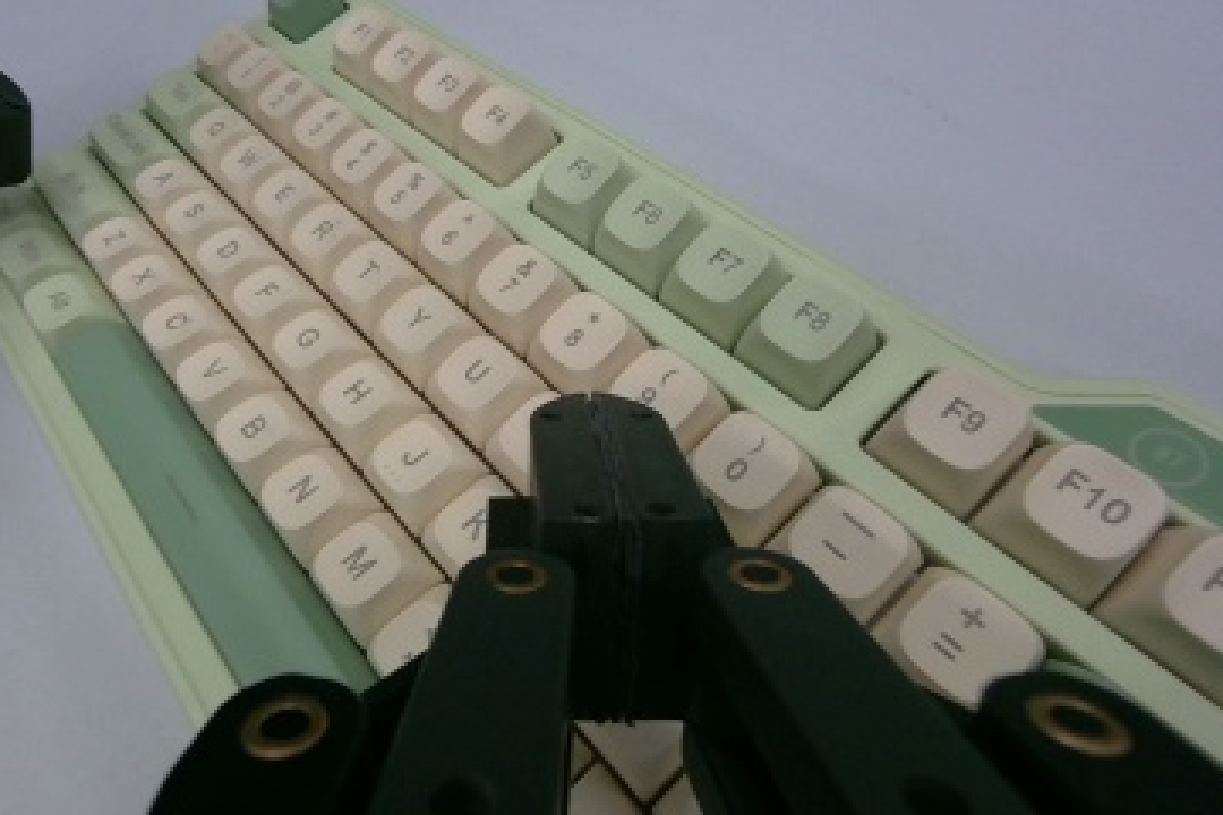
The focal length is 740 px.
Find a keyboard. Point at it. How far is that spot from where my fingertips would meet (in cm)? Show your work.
Where the fingertips would meet: at (583, 450), depth ≈ 11.2 cm
Keyboard: at (348, 249), depth ≈ 16.4 cm
Forward = object depth - fingertip depth = 16.4 - 11.2 = 5.2 cm
Right of the fingertips ≈ -4.8 cm
Down from the fingertips ≈ -4.1 cm
Distance = √(forward² + right² + down²) = √(5.2² + (-4.8)² + (-4.1)²) = 8.2 cm
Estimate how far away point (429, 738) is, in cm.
5.0
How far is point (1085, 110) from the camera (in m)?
0.189
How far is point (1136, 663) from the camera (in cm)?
9.8
